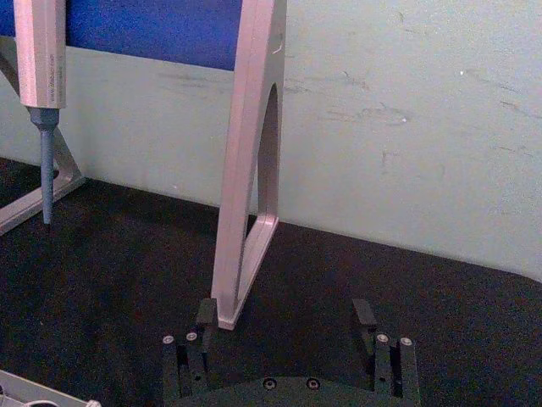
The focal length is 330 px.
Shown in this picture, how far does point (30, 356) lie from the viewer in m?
0.257

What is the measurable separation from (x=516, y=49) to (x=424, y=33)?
79 millimetres

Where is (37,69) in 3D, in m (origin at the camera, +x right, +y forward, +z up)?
(-0.164, 0.234, 0.095)

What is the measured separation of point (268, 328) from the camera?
11.65 inches

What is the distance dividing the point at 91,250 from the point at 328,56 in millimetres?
320

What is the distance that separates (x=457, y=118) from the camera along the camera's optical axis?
1.081 feet

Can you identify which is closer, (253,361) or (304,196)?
(253,361)

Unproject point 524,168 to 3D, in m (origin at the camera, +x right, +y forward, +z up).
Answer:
(0.261, 0.338, 0.036)

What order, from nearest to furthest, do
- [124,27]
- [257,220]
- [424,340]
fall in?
[124,27]
[424,340]
[257,220]

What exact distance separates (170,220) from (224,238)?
17.6cm

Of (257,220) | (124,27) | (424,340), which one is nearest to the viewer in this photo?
(124,27)

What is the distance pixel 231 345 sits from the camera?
0.279 meters

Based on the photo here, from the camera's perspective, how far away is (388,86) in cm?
33.1

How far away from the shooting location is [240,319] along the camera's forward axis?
302mm

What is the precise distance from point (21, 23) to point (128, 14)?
0.225 ft

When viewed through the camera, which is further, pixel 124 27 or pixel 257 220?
pixel 257 220

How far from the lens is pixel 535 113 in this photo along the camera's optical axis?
312 mm

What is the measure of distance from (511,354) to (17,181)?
0.611m

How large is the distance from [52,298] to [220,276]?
164 mm

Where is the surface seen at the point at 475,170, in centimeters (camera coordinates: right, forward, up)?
(21.8, 34.9, 3.6)

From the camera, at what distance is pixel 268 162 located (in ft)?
1.145

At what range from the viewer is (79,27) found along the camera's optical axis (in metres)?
0.244
